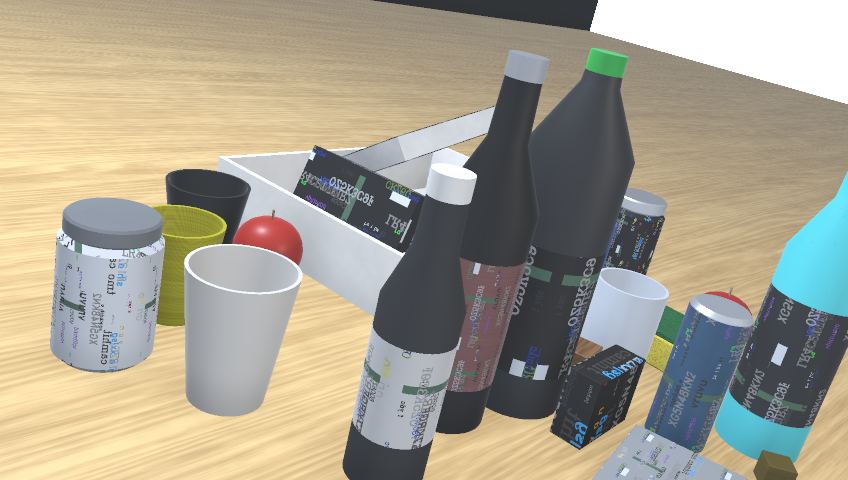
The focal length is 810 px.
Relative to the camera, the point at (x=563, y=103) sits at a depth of 0.64 metres.
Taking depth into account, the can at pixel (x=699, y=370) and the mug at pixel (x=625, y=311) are 0.13 metres apart.
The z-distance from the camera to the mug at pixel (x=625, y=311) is 0.78 metres.
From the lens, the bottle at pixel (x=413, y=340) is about 0.52 metres away.
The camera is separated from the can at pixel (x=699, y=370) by 0.67 metres.
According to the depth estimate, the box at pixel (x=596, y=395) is 0.65 metres from the camera.
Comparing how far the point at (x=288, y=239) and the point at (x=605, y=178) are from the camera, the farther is the point at (x=288, y=239).
